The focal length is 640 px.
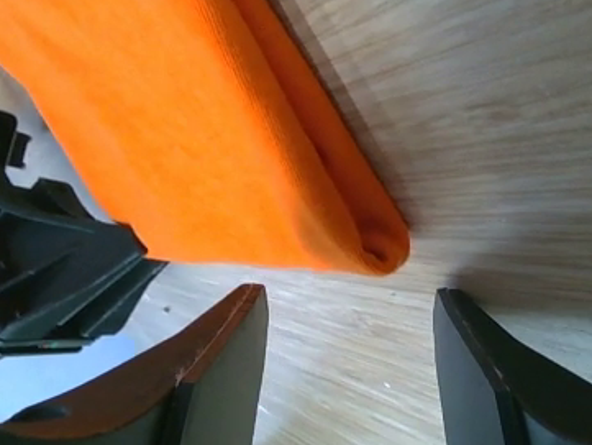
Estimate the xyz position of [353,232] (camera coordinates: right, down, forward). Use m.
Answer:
(0.012, 0.002, 0.137)

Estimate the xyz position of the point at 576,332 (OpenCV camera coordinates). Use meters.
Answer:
(0.054, 0.021, 0.119)

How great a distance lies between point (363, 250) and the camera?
137mm

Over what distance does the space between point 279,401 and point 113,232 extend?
0.460ft

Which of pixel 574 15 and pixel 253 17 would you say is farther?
pixel 253 17

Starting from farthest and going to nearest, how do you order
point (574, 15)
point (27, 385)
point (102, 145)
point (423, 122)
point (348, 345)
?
point (27, 385) > point (102, 145) > point (348, 345) > point (423, 122) > point (574, 15)

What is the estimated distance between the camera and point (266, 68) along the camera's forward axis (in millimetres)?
128

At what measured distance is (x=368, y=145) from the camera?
0.136 m

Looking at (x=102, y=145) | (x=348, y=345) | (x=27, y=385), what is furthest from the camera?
(x=27, y=385)

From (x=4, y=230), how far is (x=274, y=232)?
213 millimetres

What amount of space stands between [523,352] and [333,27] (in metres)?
0.068

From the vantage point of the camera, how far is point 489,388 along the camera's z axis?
0.087m

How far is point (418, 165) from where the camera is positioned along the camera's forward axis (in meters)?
0.127

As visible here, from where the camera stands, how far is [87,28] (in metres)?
0.192

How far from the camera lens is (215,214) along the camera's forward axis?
205mm

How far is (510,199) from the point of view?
11.1cm

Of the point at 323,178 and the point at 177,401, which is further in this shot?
the point at 323,178

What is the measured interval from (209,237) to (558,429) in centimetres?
16.7

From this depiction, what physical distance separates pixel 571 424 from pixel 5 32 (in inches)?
9.63

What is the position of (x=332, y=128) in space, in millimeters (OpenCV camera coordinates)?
(8, -20, 134)

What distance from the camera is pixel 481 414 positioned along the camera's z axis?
0.307ft

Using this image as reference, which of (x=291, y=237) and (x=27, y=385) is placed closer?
(x=291, y=237)
